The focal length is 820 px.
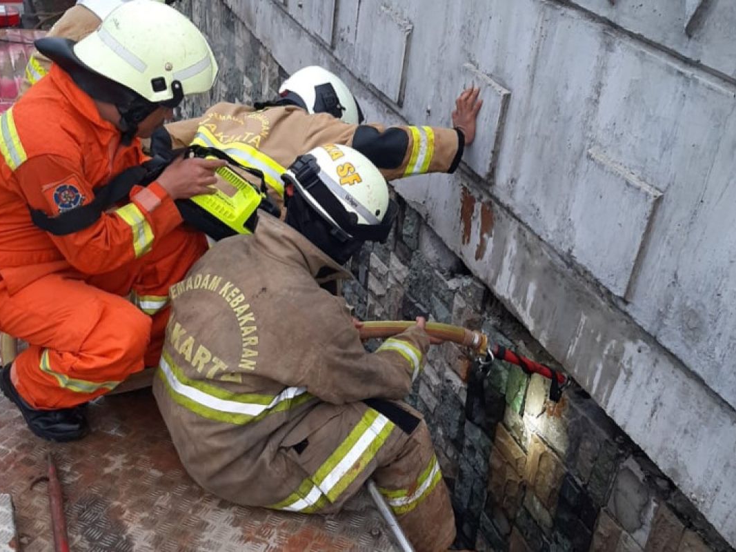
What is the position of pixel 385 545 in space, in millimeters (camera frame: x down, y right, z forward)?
(1040, 67, 3159)

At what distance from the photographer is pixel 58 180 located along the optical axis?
3.00 m

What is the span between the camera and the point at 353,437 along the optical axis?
10.7ft

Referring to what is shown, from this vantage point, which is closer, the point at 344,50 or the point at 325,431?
the point at 325,431

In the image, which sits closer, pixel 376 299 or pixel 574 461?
pixel 574 461

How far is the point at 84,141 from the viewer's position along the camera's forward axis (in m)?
3.14

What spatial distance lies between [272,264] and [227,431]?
26.2 inches

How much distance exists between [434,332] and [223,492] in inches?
47.2

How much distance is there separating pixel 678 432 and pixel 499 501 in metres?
1.64

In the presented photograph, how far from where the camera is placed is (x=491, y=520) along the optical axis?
4519 mm

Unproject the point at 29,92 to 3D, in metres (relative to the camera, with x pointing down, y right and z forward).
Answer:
(-0.71, -1.32, 3.18)

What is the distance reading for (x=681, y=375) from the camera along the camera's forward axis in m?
2.92

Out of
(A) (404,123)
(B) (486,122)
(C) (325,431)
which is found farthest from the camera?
(A) (404,123)

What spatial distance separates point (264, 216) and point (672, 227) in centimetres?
152

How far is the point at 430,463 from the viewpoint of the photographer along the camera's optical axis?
3.58 metres

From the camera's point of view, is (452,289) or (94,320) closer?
(94,320)

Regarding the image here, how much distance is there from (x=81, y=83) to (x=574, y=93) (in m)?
1.93

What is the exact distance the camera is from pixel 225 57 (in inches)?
359

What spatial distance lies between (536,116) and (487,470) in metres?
2.00

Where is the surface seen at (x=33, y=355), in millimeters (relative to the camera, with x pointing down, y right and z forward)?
(337, -1415, 3444)

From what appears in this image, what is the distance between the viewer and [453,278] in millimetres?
4572

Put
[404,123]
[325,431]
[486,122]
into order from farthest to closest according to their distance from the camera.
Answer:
[404,123], [486,122], [325,431]

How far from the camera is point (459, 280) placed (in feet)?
14.8
